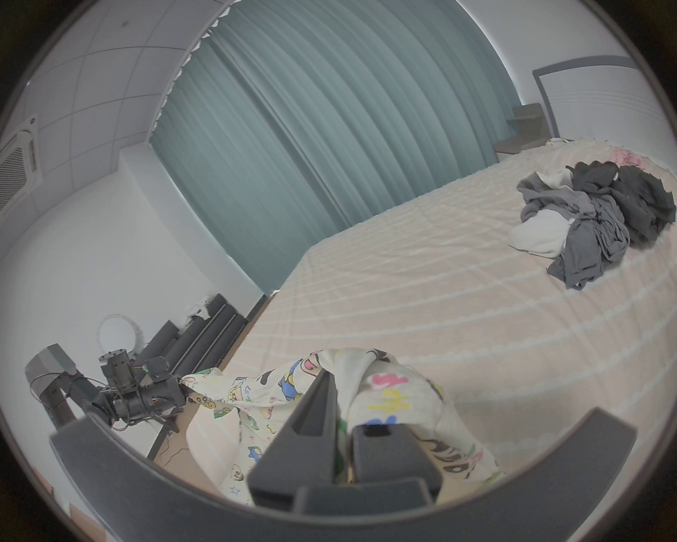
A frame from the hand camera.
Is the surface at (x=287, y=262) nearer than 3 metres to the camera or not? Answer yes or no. Yes.
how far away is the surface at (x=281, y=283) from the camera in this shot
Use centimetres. 232.1 centimetres.
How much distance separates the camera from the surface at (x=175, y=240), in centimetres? 170.6 centimetres.
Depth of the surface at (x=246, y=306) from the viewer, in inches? 89.5 inches.
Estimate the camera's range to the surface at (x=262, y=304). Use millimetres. 2471 millimetres.
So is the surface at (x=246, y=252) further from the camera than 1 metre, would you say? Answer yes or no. Yes.
